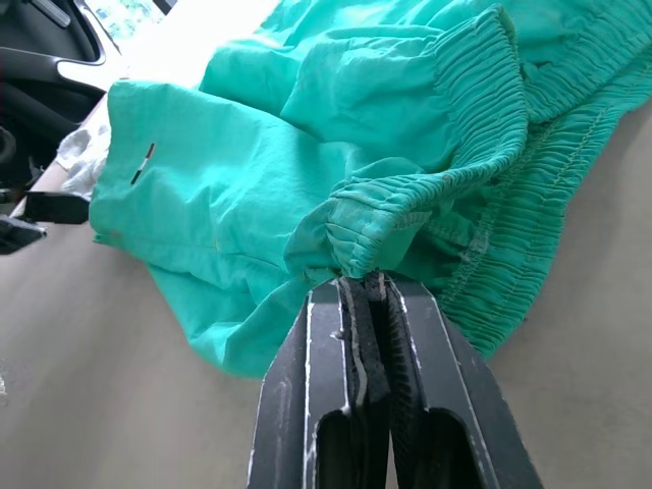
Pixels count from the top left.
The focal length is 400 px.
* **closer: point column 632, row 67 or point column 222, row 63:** Point column 632, row 67.
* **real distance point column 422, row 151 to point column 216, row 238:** 10.0 centimetres.
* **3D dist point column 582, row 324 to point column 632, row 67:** 9.2 centimetres.
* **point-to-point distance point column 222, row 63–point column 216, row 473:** 24.5 centimetres.
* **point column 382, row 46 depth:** 15.0 centimetres.
